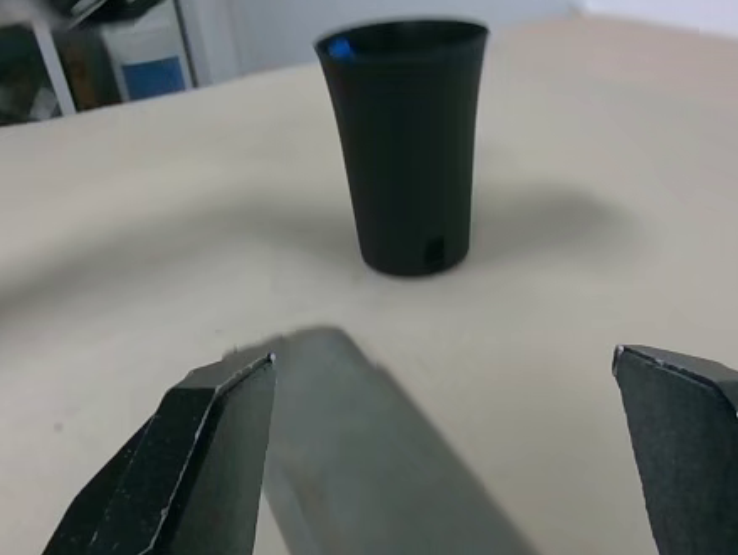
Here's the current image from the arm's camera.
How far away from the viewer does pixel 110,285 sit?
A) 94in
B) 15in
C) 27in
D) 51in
B
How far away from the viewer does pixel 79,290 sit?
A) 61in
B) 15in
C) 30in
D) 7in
B
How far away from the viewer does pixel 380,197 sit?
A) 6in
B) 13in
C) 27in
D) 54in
B
